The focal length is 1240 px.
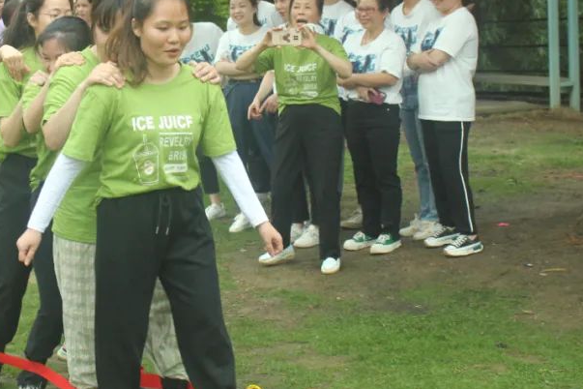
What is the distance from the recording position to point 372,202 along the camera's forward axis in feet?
28.1

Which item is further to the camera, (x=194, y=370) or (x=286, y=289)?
(x=286, y=289)

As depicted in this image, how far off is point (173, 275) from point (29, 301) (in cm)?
300

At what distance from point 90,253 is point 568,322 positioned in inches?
117

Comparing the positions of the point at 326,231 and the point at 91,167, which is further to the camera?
the point at 326,231

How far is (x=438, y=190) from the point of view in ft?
27.6

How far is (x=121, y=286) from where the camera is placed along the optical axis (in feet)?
15.0

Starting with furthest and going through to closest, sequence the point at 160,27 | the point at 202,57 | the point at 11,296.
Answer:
the point at 202,57 → the point at 11,296 → the point at 160,27

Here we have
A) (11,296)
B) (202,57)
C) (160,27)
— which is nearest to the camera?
(160,27)

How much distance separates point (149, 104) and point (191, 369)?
100 centimetres

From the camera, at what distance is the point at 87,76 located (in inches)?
183

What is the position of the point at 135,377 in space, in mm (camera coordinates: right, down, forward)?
(-593, 698, 4714)

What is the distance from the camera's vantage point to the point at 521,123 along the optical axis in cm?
1490

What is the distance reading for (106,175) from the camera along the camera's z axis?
4.56 meters

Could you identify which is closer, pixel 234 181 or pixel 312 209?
pixel 234 181

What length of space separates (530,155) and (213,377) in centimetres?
839

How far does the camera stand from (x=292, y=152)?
7.94m

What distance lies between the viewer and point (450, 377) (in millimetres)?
5792

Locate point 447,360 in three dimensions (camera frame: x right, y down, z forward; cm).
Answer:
(75, 80, 607)

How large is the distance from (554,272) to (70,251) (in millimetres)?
3800

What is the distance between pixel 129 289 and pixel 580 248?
4416 mm

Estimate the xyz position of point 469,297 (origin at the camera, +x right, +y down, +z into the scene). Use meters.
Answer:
(1.02, 0.59, 7.27)

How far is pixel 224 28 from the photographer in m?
11.5
